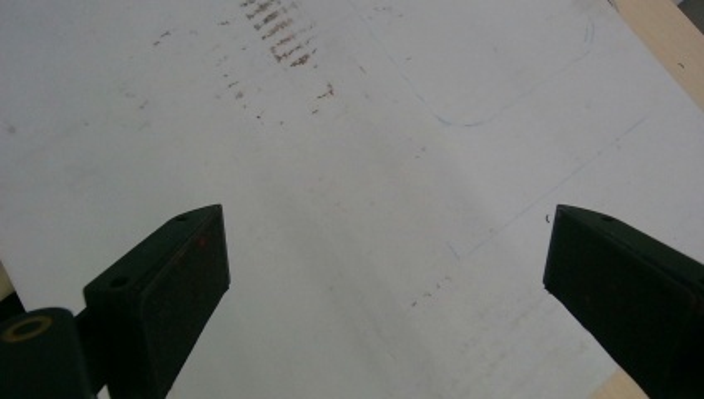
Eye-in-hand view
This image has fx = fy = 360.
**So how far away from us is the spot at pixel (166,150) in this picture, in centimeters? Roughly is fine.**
25 cm

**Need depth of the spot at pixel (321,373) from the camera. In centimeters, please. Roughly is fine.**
23 cm

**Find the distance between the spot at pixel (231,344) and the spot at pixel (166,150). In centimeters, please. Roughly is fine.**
14 cm

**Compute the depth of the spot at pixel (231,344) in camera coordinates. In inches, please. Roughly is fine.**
9 in

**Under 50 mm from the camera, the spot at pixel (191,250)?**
No

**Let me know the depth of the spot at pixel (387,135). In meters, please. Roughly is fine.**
0.27 m

